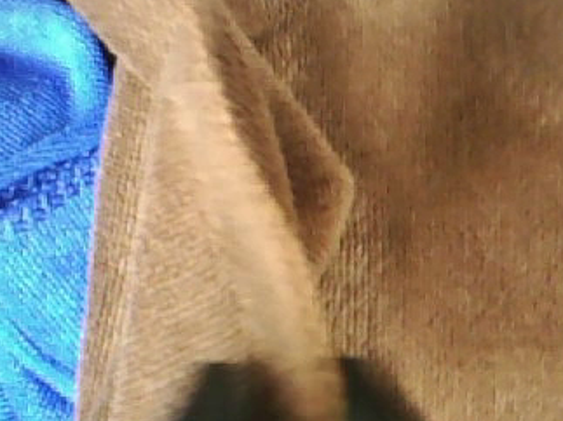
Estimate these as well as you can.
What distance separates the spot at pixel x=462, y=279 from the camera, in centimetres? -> Around 15 centimetres.
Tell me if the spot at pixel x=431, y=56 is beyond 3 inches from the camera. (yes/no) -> Yes.
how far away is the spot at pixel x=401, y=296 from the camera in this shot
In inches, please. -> Around 6 inches.
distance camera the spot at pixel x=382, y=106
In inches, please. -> Around 6 inches.
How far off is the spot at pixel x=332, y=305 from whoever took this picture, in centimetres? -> Around 15 centimetres.
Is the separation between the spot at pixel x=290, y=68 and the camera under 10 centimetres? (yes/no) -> No.
